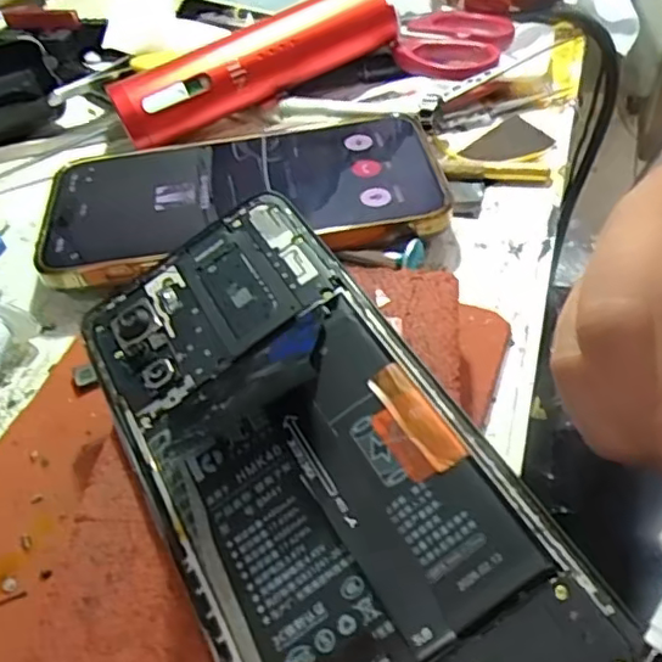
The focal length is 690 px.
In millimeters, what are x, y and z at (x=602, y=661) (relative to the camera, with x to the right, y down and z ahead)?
(49, 60, 125)

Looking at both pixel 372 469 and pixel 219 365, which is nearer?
pixel 372 469

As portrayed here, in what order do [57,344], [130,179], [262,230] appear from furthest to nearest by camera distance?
[130,179] > [57,344] > [262,230]

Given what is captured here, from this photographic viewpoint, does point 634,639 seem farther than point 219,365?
No

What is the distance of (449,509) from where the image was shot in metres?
0.15

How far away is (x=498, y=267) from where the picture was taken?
27.6 centimetres

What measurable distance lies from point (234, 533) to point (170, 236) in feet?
0.47

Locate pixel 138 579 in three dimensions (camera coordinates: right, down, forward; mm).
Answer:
(-46, 60, 166)

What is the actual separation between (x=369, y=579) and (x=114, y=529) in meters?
0.07

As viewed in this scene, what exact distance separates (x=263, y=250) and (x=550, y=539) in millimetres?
110

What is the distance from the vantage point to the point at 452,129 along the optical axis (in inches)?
13.17

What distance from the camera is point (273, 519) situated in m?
0.16

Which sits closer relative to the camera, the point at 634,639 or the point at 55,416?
the point at 634,639

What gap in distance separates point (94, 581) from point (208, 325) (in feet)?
0.23

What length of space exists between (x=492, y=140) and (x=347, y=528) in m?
0.23

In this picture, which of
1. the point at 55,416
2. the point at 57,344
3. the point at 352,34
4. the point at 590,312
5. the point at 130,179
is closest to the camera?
the point at 590,312

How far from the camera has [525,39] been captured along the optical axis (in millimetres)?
382

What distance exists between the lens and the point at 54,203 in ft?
0.95

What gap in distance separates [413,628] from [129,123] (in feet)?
0.87

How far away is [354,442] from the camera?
0.16 meters

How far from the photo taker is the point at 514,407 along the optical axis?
0.749ft

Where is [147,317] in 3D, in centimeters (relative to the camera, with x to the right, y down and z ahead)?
(-5.4, -0.4, 20.3)

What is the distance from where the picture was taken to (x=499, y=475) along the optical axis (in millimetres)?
148
